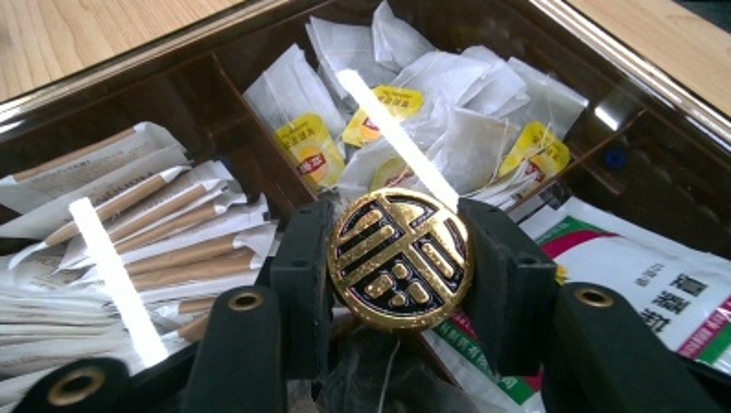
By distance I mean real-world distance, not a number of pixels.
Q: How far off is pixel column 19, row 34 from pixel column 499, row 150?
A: 31 cm
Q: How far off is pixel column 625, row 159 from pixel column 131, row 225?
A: 20 cm
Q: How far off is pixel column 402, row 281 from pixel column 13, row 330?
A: 12 cm
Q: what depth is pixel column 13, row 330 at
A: 12 cm
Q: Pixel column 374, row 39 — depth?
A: 19 cm
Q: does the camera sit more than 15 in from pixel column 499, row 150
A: No
